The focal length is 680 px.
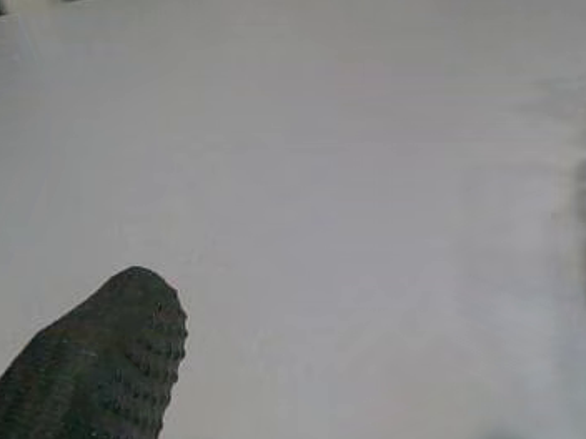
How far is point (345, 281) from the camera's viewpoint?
0.238 meters

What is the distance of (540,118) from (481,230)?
0.098 metres

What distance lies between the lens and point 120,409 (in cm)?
7.8

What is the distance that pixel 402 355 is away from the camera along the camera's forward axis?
205mm

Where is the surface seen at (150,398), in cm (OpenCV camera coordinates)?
(-1.9, 2.4, 9.0)

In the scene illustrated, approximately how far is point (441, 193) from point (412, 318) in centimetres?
7.7

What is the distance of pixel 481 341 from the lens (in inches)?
8.10

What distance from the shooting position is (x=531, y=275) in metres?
0.229

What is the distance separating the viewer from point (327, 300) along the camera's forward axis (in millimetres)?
232

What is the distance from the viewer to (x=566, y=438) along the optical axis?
17.3cm

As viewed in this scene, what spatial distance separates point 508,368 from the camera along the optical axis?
195mm

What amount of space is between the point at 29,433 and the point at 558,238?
0.218m

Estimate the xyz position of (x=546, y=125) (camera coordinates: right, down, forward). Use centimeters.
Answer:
(11.9, -4.4, 31.4)

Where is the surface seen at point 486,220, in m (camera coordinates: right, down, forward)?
(0.074, 0.001, 0.259)

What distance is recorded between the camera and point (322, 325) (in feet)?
0.726
